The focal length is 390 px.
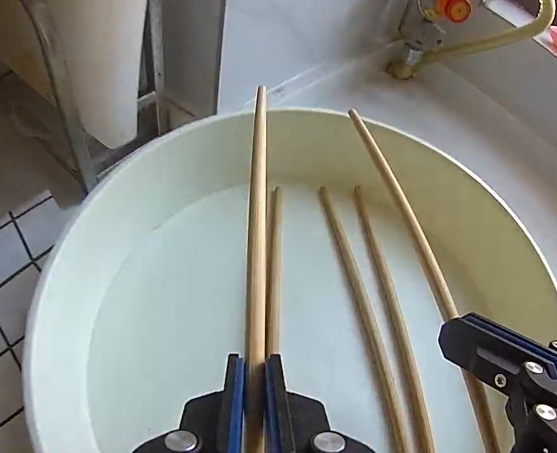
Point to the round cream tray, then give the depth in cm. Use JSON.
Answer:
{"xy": [63, 300], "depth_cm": 15.7}

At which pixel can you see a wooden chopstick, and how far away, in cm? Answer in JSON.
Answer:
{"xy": [255, 249], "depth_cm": 14.3}

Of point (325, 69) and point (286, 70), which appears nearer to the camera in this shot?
point (286, 70)

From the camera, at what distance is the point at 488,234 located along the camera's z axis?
241mm

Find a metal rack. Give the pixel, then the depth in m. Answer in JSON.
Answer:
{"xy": [25, 52], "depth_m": 0.208}

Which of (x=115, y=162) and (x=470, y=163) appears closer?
(x=115, y=162)

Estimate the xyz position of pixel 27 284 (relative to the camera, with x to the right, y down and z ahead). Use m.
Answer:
(-0.159, 0.033, 0.207)

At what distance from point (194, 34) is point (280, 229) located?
141 mm

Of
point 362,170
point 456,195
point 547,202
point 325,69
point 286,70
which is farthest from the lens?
point 547,202

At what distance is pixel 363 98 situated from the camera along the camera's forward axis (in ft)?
1.32

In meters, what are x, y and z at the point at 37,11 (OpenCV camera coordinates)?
(-0.121, -0.117, 0.152)

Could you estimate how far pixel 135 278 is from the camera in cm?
21.3

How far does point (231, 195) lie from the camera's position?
259 mm

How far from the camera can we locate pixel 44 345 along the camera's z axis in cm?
13.6

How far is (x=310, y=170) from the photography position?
270mm

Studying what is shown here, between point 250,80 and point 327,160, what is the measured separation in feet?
0.28

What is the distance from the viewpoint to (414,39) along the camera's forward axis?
1.247 feet

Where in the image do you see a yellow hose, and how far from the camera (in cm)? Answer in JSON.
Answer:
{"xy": [510, 37], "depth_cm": 31.8}

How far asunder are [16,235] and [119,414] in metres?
0.14

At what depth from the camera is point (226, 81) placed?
0.850 ft

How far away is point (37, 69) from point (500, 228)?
0.33 m
